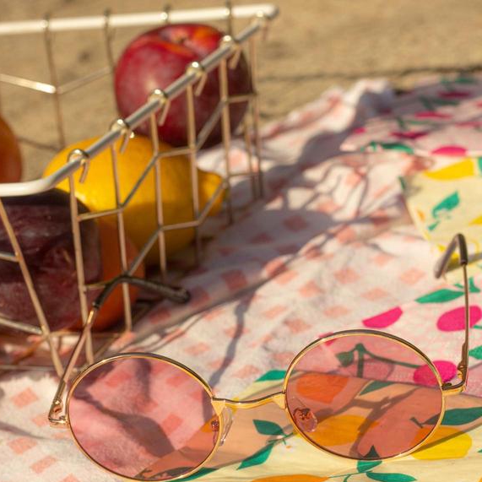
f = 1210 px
the sunglasses camera depth: 41.8 centimeters.
the orange fruit near <113, 271> observed depth: 49.5 centimeters.
depth reading for the sunglasses nose bridge: 41.0 centimeters.
the round pink lens near <364, 396> distance to camera: 42.1 centimeters.
the sunglasses nose bridge near <248, 403>–the yellow lemon near <144, 192> distance: 15.5 centimeters.
farther one between the spot at pixel <215, 445> and the yellow lemon near <144, 192>: The yellow lemon near <144, 192>.
estimated depth of the spot at pixel <16, 349>: 50.3 centimeters.
